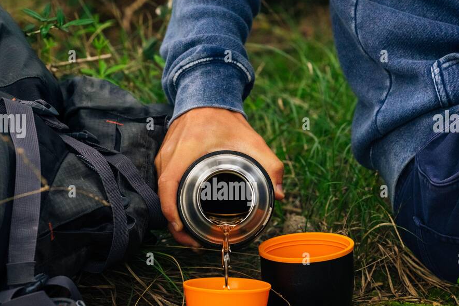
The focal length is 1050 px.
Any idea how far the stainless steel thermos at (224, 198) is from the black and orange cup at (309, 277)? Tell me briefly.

Close to 11.0 cm.

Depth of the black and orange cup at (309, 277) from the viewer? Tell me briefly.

Estimated at 87.1 cm.

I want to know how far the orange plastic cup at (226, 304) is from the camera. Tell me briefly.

The depth is 84.0 cm.

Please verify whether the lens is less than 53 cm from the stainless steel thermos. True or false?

false

